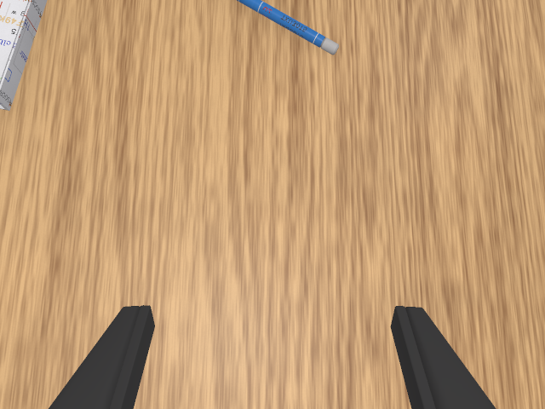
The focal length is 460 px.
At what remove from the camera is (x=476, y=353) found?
261 mm

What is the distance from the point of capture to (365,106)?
28.7 centimetres

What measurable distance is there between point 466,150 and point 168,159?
0.601 feet

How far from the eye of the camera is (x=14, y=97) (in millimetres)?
262

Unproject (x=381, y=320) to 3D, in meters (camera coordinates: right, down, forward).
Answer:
(0.061, 0.065, 0.258)

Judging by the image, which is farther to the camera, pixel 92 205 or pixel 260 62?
pixel 260 62

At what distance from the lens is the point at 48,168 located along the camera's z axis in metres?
0.256

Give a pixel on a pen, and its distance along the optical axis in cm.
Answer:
(292,25), 28.6 cm

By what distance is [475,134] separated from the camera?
11.47 inches

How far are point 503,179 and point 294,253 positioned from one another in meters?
0.141

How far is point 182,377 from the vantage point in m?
0.240

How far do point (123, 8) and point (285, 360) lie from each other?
230 mm

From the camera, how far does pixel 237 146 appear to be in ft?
0.890

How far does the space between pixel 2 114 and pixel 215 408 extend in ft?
0.655

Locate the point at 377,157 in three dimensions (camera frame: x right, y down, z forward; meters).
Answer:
(0.064, -0.029, 0.280)

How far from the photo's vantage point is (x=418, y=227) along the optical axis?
273mm

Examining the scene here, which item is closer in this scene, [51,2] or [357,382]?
[357,382]

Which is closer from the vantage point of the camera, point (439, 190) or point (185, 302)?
point (185, 302)
